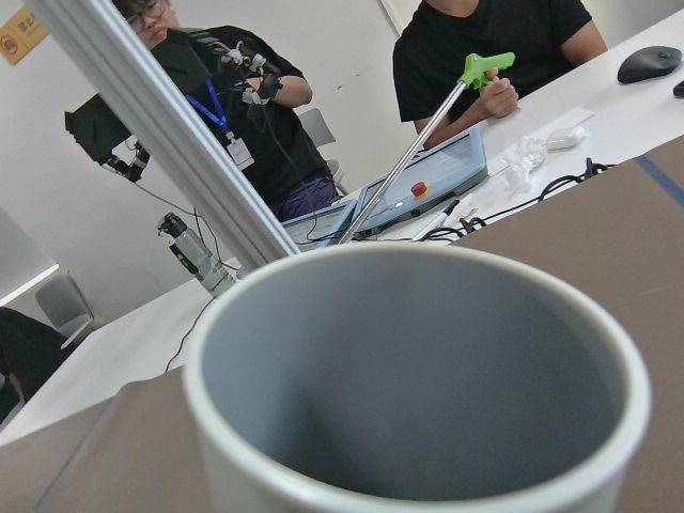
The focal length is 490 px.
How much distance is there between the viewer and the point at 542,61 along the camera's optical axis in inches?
48.20

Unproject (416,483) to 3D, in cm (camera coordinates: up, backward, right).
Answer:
(-7.1, -15.2, 2.2)

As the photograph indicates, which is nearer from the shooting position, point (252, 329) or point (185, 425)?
point (252, 329)

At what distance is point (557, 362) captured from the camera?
0.376ft

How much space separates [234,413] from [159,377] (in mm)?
702

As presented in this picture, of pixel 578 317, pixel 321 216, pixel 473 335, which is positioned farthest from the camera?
pixel 321 216

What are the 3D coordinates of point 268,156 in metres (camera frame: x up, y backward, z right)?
(0.311, -1.566, -0.236)

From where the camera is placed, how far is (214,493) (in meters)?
0.090

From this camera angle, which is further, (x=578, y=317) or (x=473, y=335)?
(x=473, y=335)

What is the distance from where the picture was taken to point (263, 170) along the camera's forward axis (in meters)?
1.567

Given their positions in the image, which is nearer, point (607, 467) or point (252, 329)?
point (607, 467)

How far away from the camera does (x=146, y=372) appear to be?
1.105 m

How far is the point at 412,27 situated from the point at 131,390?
1.101 meters

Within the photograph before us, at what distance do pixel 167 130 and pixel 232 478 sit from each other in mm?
498

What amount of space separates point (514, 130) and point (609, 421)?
1002mm

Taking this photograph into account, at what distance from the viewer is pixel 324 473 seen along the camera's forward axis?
145mm

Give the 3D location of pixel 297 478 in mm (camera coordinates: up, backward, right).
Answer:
(-33, -74, -7)

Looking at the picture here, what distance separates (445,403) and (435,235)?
2.310 feet

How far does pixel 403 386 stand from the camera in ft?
0.479

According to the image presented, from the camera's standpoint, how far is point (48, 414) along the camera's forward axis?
4.077ft

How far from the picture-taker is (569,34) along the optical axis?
1180 mm

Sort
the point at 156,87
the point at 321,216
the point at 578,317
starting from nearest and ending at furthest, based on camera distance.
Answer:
the point at 578,317 → the point at 156,87 → the point at 321,216

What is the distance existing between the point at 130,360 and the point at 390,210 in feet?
2.492
